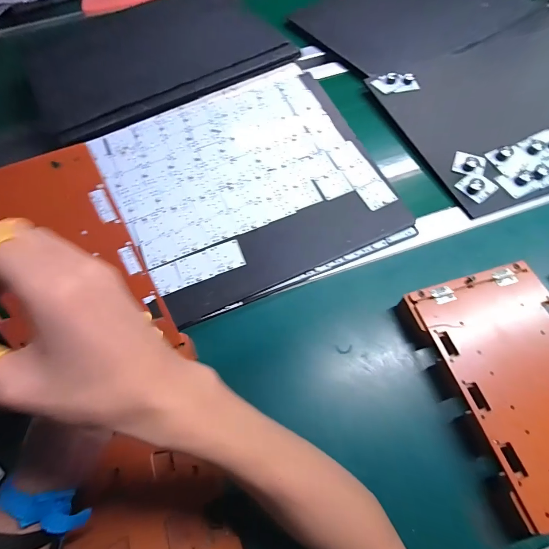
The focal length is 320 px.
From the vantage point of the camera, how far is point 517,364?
0.361 m

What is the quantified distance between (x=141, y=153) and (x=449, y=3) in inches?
32.19

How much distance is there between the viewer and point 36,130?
2.201 feet

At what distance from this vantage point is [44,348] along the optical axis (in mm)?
144

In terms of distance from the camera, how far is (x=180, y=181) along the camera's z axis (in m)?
0.505

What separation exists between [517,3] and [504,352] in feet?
2.734

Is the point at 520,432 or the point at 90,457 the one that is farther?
the point at 520,432

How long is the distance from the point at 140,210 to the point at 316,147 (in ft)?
0.998

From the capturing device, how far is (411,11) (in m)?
0.777

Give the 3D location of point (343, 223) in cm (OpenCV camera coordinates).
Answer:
(10.2, -7.7, 48.2)

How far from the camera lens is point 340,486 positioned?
26.4cm

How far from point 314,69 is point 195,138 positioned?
1.127 ft

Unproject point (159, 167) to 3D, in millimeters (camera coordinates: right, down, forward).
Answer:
(-191, -178, 513)

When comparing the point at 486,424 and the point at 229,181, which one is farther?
the point at 229,181

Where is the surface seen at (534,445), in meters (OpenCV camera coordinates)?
(0.258, 0.170, 0.328)

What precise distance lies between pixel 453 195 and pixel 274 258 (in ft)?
1.018

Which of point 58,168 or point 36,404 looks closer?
point 36,404

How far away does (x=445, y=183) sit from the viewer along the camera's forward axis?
0.529 meters

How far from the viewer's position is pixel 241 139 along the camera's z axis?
0.536 metres

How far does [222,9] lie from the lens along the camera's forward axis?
0.758 m

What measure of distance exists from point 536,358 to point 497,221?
0.215 meters

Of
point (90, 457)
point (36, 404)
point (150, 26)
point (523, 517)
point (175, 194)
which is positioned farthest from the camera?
point (150, 26)

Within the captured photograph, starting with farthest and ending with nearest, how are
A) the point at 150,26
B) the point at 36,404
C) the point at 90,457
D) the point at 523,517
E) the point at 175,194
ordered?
the point at 150,26, the point at 175,194, the point at 523,517, the point at 90,457, the point at 36,404
